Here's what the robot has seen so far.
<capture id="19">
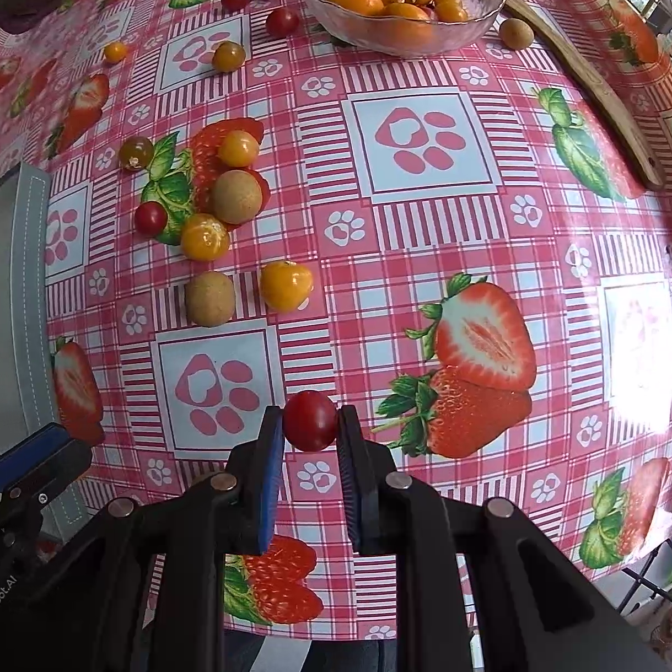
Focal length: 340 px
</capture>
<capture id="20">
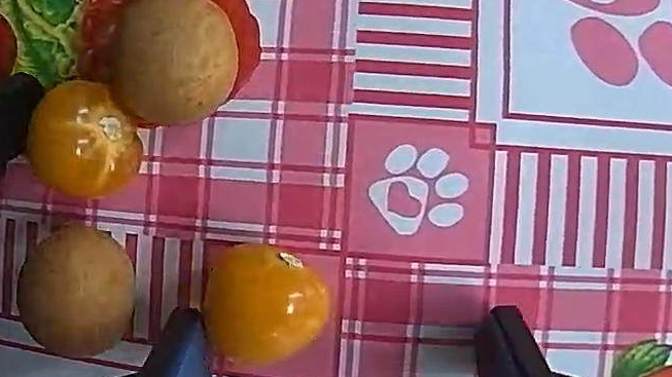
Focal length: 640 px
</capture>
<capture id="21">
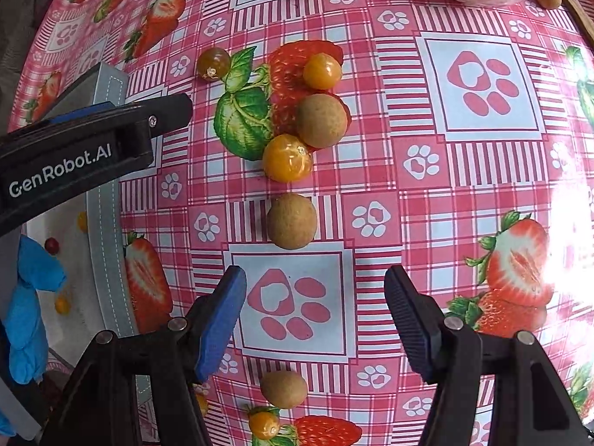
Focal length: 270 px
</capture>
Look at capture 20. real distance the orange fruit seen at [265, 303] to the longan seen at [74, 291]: 1.5 inches
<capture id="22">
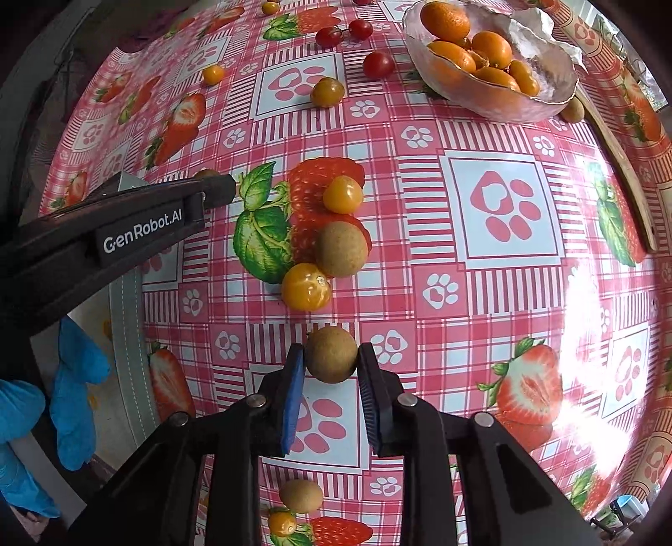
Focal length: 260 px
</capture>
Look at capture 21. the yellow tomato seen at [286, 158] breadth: 1.0 inches
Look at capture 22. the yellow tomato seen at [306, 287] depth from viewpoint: 4.8 inches
